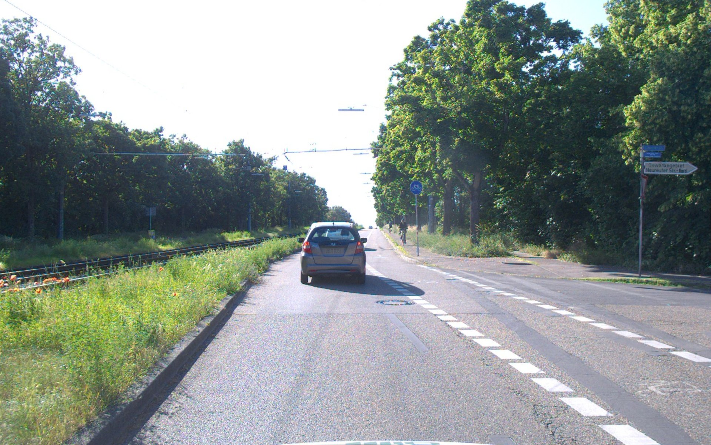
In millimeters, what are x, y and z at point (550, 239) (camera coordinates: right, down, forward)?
(8594, 865, 27153)

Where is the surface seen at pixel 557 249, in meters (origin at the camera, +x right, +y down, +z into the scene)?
(8.41, 1.23, 25.66)

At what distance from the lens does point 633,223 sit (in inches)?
829

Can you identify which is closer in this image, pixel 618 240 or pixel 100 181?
pixel 618 240

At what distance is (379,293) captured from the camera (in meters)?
13.0

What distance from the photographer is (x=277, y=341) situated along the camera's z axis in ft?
25.0

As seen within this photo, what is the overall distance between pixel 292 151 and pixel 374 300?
38.0 meters

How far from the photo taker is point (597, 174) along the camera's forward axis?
21188 millimetres

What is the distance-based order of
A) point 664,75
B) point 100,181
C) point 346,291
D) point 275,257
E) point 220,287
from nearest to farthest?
1. point 220,287
2. point 346,291
3. point 664,75
4. point 275,257
5. point 100,181

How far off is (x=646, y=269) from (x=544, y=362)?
1417cm

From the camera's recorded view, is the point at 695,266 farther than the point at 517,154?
No

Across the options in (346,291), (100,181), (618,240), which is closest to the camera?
(346,291)

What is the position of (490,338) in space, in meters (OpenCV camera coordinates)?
(1.70, 1.49, 7.88)

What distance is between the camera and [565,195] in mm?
25612

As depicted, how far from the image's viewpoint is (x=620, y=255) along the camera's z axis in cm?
2067

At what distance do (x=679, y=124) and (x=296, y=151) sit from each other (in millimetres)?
33446

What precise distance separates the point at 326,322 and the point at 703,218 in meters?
14.9

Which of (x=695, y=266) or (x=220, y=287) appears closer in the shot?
(x=220, y=287)

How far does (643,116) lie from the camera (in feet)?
59.3

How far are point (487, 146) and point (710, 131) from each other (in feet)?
31.9

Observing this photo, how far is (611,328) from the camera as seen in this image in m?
8.74

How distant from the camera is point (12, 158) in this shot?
121 feet

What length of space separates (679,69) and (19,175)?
4230cm
